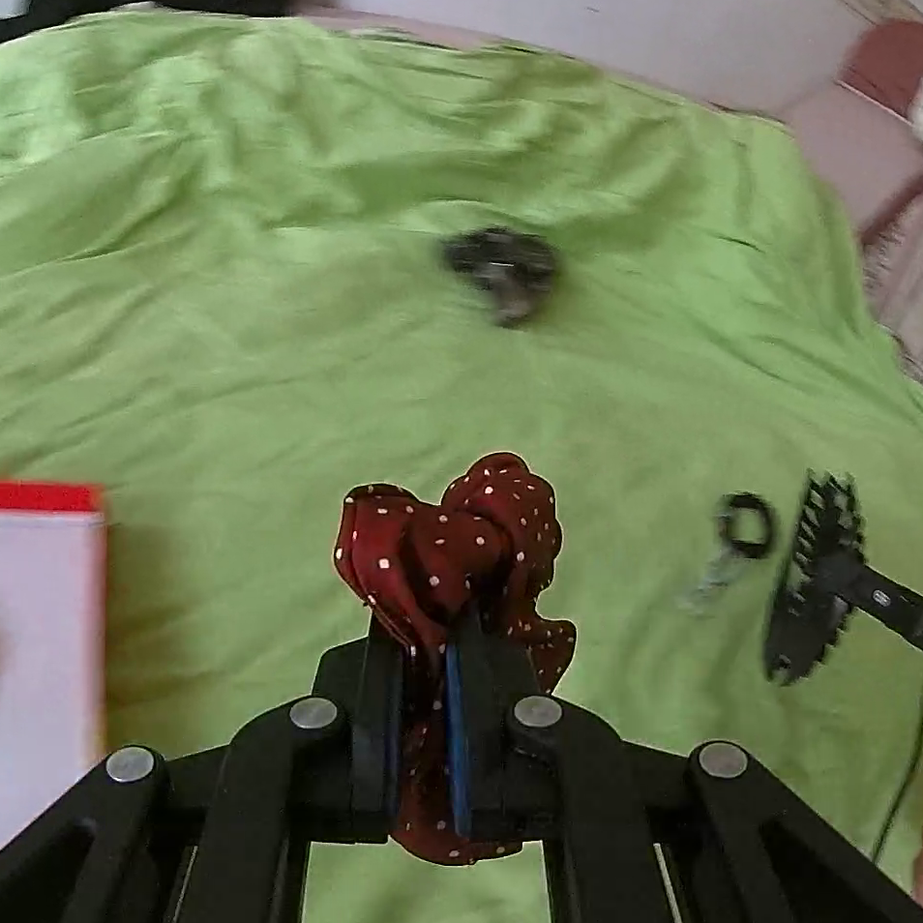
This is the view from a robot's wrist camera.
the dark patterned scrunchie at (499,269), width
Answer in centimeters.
8.3
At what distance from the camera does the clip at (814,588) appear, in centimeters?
24.4
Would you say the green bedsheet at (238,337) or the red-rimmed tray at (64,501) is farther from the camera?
green bedsheet
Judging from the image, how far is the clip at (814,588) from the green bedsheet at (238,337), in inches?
15.0
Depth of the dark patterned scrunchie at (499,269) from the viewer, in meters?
0.447
